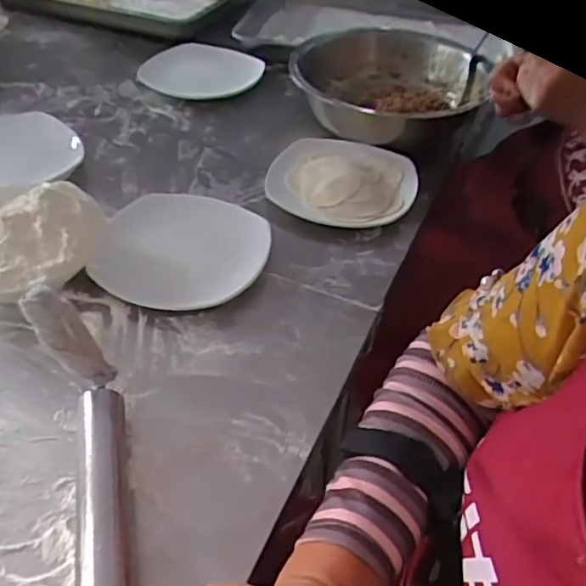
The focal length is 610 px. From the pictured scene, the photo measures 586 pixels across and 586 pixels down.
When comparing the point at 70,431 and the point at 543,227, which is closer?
the point at 70,431

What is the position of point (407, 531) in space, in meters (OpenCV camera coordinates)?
(0.069, 0.144, 0.366)

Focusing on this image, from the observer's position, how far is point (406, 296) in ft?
2.771

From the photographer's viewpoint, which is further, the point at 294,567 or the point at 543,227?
the point at 543,227

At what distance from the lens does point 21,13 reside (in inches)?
45.70

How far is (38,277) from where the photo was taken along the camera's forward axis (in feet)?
1.826

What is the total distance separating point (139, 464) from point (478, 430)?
26.1 centimetres

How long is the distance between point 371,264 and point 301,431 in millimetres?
235

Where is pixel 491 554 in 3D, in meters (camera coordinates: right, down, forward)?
(0.102, 0.135, 0.313)

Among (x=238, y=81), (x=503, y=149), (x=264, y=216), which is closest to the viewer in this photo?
(x=264, y=216)

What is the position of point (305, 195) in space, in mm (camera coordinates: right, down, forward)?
(15, -120, 749)

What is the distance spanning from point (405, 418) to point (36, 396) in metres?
0.324

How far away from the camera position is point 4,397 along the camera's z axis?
1.731ft

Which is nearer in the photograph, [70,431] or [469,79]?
[70,431]

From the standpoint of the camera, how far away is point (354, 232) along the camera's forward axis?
70.6 cm

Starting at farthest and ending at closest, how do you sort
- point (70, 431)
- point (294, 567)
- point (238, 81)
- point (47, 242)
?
point (238, 81), point (47, 242), point (70, 431), point (294, 567)

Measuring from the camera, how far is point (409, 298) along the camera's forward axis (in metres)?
0.849

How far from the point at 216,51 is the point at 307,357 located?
71.2 cm

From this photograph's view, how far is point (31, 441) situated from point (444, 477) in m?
0.328

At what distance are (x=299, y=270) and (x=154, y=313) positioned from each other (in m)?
0.162

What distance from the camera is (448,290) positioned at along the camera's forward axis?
86.9 cm

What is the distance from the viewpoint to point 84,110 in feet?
3.087

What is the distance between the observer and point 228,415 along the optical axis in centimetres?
51.7
